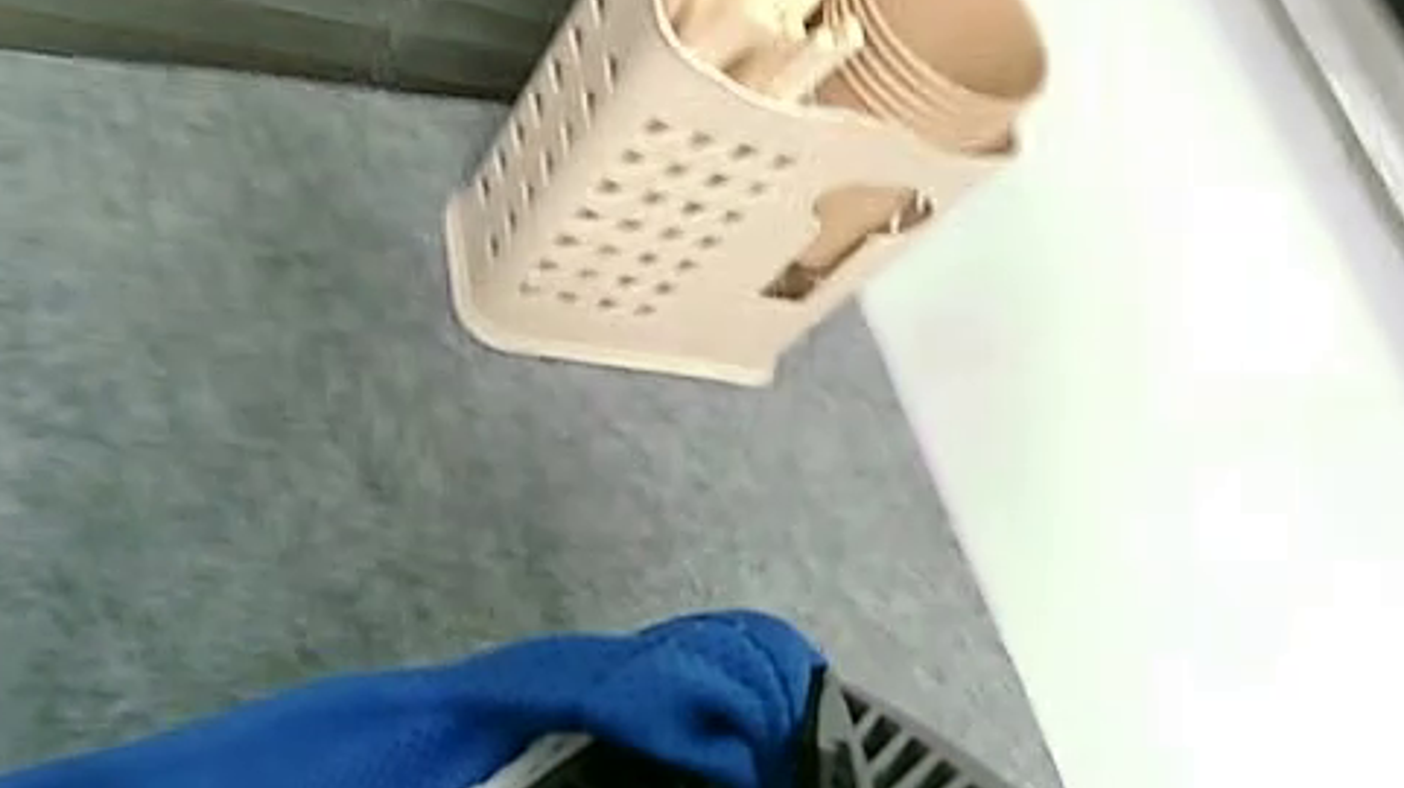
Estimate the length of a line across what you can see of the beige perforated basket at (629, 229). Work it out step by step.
Physical size ≈ 13.6 cm
Opposite edges: (534, 80), (826, 314)
Size in pixels = √((826 − 534)² + (314 − 80)²) = 374 px
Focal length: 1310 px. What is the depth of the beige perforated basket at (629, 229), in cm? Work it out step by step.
Depth = focal length × physical size ÷ size in pixels = 1310 × 13.6 ÷ 374 = 47.6 cm
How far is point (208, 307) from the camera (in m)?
0.420
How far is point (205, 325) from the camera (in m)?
0.417
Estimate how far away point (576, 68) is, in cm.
42.4
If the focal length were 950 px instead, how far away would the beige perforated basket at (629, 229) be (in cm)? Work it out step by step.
Depth = focal length × physical size ÷ size in pixels = 950 × 13.6 ÷ 374 = 34.5 cm
